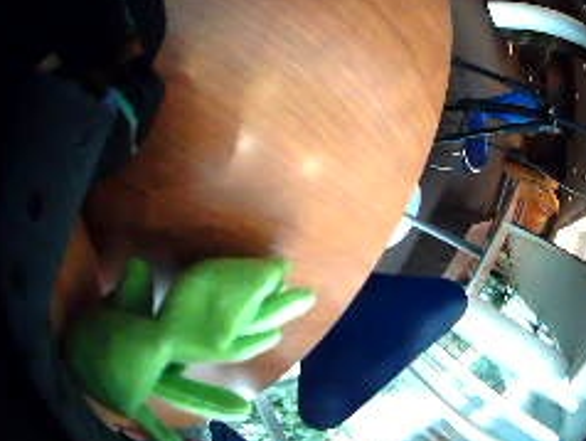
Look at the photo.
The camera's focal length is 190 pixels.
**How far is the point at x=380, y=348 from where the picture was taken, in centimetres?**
It's about 33.2 centimetres away.

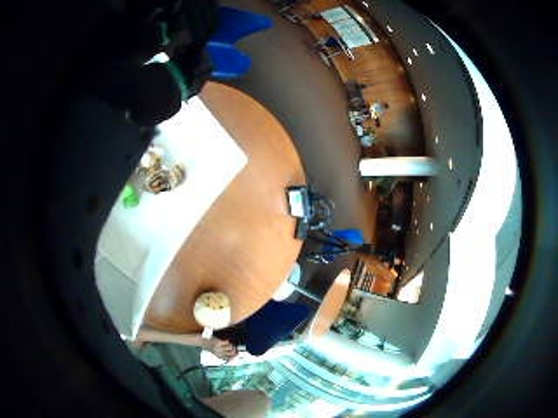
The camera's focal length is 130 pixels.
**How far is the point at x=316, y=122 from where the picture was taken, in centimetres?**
It's about 208.5 centimetres away.

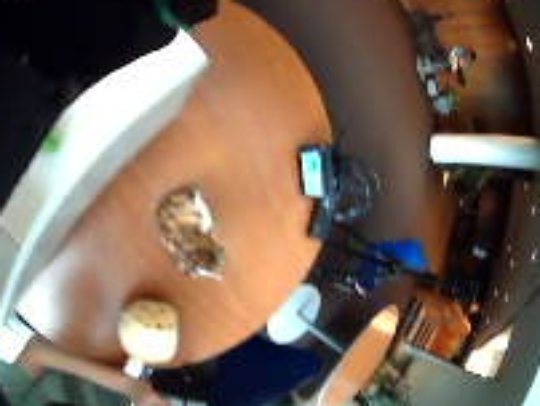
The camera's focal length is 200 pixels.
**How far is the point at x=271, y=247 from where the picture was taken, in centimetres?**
It's about 50.6 centimetres away.

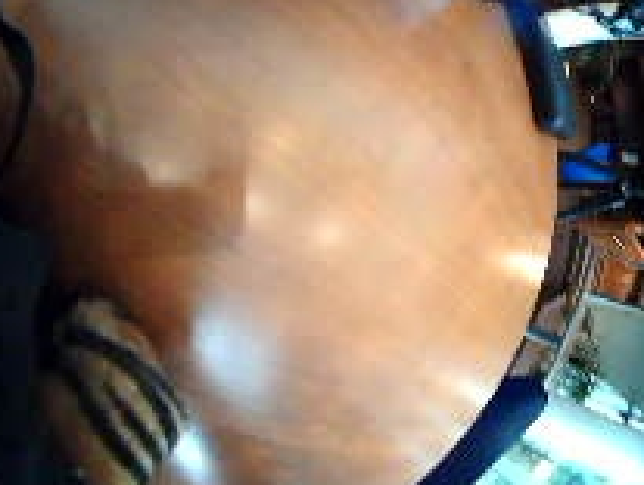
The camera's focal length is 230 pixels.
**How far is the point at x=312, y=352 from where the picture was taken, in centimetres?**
It's about 9.2 centimetres away.

